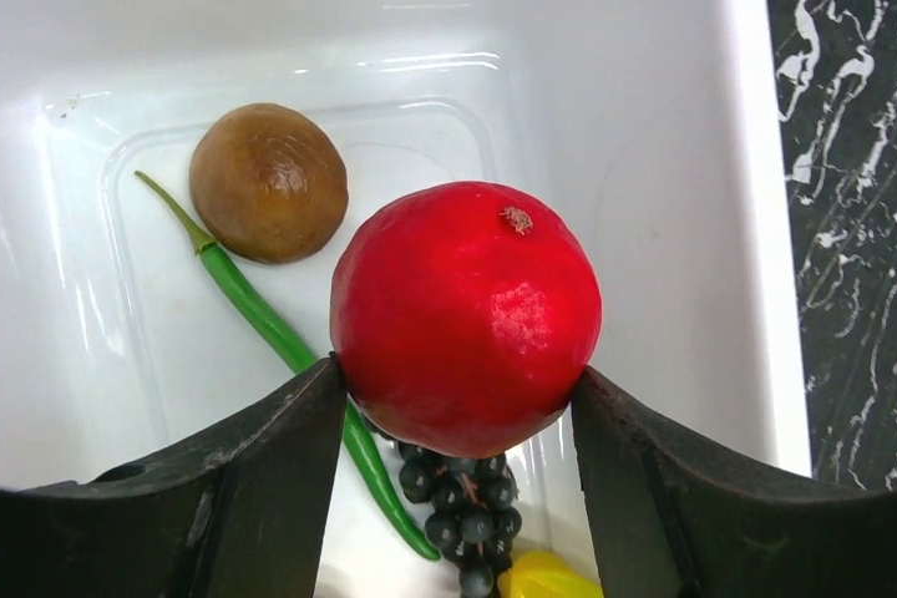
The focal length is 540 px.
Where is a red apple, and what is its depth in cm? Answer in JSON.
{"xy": [464, 318], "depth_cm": 11.5}
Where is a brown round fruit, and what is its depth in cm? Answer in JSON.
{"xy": [268, 181], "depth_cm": 24.7}
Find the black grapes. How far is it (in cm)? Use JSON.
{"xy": [457, 498], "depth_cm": 27.5}
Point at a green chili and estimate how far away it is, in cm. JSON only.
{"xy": [259, 312], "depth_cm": 27.2}
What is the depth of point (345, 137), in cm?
28.1
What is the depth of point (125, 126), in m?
0.262
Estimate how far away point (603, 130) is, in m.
0.238
